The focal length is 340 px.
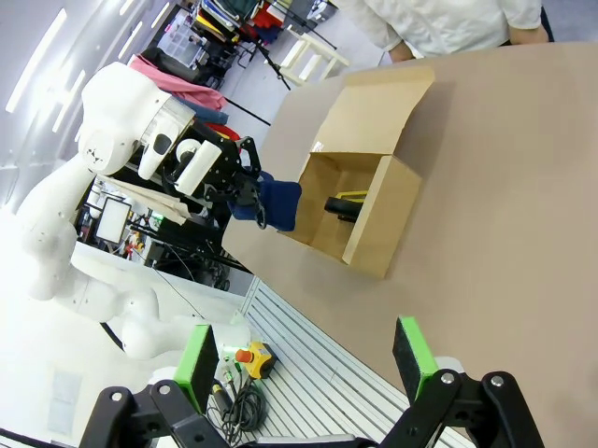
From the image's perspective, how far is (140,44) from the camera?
5746 mm

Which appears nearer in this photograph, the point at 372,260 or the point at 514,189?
the point at 514,189

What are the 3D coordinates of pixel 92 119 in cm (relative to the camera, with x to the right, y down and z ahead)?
(-31.8, -17.2, 43.1)

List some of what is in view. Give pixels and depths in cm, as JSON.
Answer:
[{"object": "box", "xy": [374, 234], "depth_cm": 50.6}, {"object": "pouch", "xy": [277, 206], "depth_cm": 49.4}]

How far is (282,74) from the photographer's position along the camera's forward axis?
260.7 centimetres

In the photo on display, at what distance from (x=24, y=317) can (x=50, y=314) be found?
0.566 feet

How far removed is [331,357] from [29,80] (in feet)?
12.02

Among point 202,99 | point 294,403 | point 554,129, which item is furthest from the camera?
point 202,99

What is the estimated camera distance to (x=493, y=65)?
47.2 centimetres

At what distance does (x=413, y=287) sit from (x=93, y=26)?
5.02 m

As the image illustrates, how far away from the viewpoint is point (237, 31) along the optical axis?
417.4 centimetres

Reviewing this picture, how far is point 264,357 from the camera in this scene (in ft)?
2.91

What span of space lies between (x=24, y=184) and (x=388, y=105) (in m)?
5.03

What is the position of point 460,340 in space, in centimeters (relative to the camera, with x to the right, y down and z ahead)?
(21.0, 14.2, 39.4)

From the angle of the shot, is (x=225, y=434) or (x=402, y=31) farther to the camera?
(x=225, y=434)

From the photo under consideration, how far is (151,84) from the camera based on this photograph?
0.43 metres

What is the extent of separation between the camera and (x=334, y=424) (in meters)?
0.66

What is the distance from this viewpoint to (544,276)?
0.33 meters
